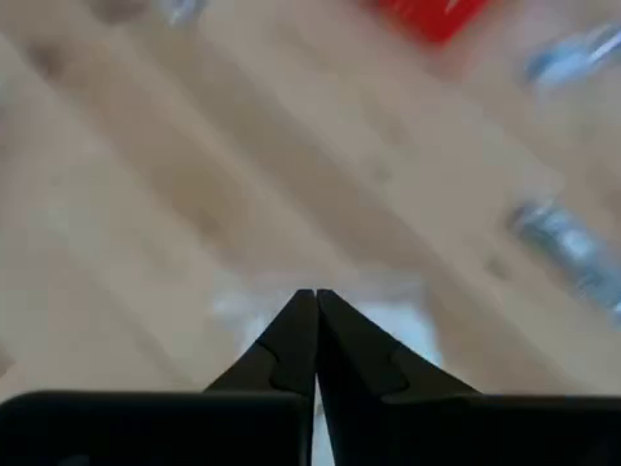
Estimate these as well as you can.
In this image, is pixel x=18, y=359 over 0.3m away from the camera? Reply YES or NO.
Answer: NO
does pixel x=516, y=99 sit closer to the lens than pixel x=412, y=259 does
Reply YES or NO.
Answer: NO
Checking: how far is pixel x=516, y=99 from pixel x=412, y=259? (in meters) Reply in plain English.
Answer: The distance is about 0.133m.
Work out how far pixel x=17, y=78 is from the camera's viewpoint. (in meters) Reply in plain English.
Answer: About 0.199m from the camera.
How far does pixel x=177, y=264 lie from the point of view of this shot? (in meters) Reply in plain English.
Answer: That's 0.185m.
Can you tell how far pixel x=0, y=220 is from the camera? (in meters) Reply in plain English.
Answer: Somewhere near 0.173m.
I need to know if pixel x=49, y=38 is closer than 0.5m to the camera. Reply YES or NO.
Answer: YES
